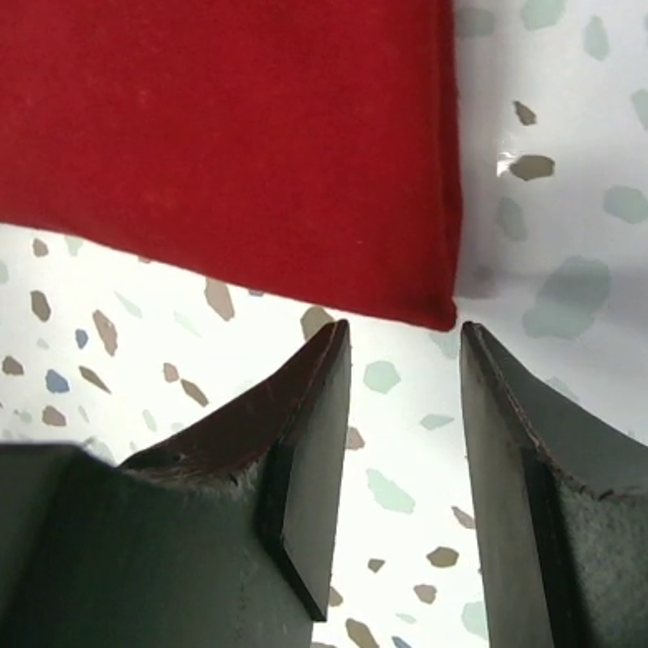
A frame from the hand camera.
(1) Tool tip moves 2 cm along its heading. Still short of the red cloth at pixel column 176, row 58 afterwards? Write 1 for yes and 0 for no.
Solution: 1
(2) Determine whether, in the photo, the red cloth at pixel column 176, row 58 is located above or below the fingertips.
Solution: above
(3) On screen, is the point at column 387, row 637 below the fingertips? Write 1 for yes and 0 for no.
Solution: 1
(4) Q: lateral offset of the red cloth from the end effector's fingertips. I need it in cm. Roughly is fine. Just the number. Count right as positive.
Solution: -5
